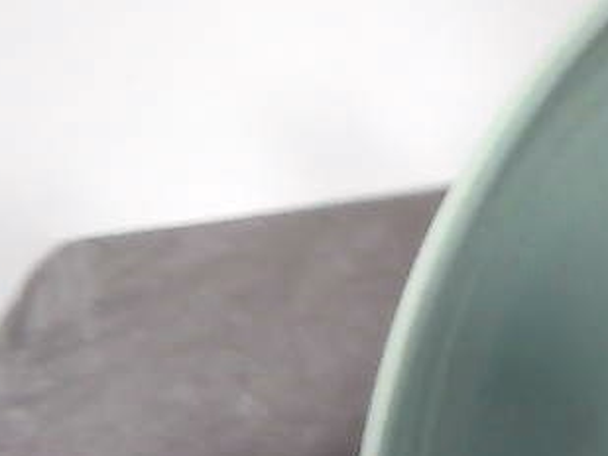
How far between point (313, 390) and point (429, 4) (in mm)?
281

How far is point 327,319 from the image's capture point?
0.686 meters

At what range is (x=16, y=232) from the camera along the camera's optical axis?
1.084m

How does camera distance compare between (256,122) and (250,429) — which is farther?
(256,122)

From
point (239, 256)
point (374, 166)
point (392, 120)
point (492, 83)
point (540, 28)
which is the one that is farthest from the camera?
point (239, 256)

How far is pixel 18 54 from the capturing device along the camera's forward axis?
815 millimetres

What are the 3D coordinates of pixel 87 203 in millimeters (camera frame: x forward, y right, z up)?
(965, -228, 25)

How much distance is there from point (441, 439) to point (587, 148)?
5.2 cm

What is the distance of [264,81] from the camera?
0.716m

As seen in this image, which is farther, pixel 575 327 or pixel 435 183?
pixel 435 183

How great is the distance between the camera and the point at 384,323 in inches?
25.41

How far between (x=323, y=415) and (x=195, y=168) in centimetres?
30.8

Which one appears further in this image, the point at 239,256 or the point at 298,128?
the point at 239,256

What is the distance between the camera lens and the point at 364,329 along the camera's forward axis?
2.145 feet

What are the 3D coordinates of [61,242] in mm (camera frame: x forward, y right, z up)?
(1047, -277, -18)

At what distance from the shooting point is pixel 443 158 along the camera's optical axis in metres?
0.699

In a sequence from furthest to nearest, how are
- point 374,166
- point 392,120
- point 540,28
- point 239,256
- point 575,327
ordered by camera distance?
point 239,256
point 374,166
point 392,120
point 540,28
point 575,327

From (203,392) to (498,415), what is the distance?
59.4 centimetres

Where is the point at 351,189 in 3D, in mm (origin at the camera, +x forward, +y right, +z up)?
(772, 41, 33)

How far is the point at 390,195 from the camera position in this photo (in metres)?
0.742

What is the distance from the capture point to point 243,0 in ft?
2.162

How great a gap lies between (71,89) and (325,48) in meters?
0.274

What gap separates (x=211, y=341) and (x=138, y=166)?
211 millimetres
